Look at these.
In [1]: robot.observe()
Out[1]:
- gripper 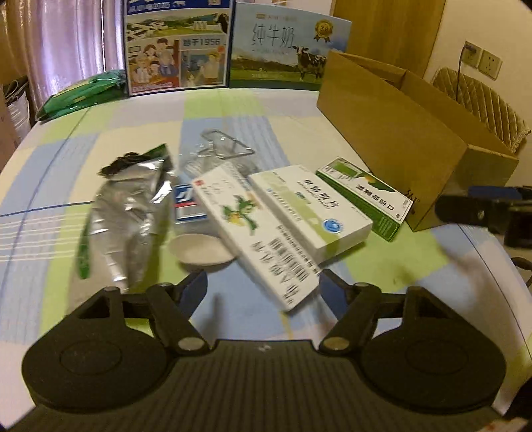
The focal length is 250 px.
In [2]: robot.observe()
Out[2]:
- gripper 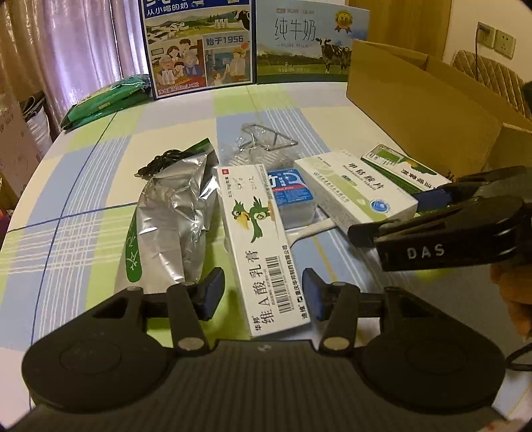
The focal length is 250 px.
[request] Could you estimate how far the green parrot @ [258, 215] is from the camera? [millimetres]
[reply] 172 millimetres
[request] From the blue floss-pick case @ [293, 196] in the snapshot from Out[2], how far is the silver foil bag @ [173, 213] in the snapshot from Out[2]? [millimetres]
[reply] 102 millimetres
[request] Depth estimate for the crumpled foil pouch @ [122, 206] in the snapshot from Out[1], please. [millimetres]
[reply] 195 millimetres
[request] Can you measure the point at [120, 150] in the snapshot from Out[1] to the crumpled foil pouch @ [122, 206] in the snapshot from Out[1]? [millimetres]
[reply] 156 millimetres
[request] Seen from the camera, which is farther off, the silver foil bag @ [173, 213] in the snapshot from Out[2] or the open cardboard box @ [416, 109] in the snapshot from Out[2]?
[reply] the open cardboard box
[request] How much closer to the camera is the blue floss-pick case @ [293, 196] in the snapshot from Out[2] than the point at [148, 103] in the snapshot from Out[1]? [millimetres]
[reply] 194 millimetres
